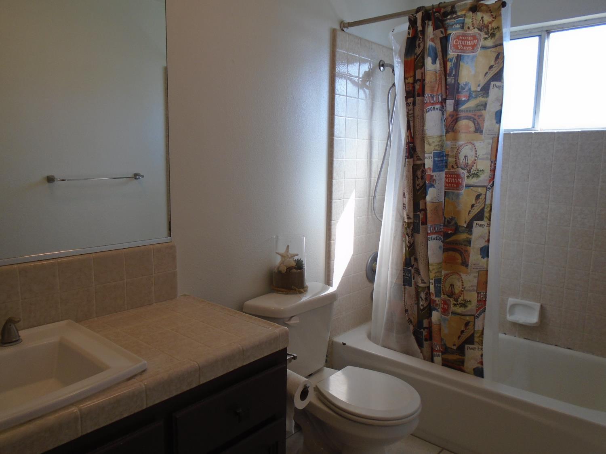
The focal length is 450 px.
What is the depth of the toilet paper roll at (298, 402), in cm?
155.6
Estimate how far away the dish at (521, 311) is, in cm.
255.4
